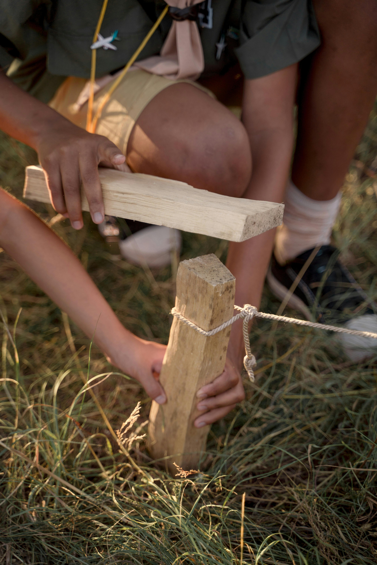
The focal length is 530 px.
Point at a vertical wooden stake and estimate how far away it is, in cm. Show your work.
Position in the image: (192, 359)
Edges: (170, 470), (212, 253)
Size in the image = √((212 − 170)² + (470 − 253)²) = 221 px
Actual size ≈ 25.6 cm
Distance from the camera = focal length × actual size / size in the image = 530 × 25.6 / 221 = 61.4 cm
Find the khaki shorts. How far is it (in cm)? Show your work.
Position in the image: (116, 105)
Edges: (56, 110), (209, 90)
Size in the image = √((209 − 56)² + (110 − 90)²) = 154 px
Actual size ≈ 22.6 cm
Distance from the camera = focal length × actual size / size in the image = 530 × 22.6 / 154 = 77.8 cm
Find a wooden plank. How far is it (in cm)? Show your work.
Position in the image: (171, 204)
Edges: (26, 179), (279, 222)
Size in the image = √((279 − 26)² + (222 − 179)²) = 257 px
Actual size ≈ 27.6 cm
Distance from the camera = focal length × actual size / size in the image = 530 × 27.6 / 257 = 56.9 cm
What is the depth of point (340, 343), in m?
0.85
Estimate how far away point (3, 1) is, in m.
0.66
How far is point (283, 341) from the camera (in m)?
0.90
